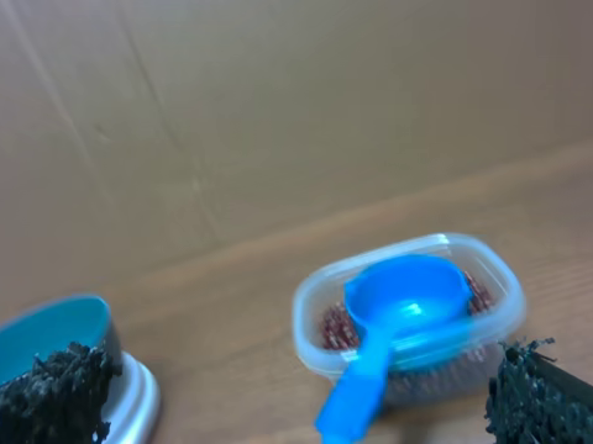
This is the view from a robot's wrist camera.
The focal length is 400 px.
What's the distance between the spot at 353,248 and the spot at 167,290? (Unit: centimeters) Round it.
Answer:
I'd say 28 cm.
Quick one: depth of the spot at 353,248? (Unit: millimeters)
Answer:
515 mm or so.
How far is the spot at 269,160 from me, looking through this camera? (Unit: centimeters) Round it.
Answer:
Close to 60 cm.
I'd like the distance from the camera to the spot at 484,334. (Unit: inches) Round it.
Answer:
It's 9 in away.
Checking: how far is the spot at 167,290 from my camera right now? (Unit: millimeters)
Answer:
Somewhere near 581 mm.
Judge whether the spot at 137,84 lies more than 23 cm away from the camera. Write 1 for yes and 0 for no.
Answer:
1
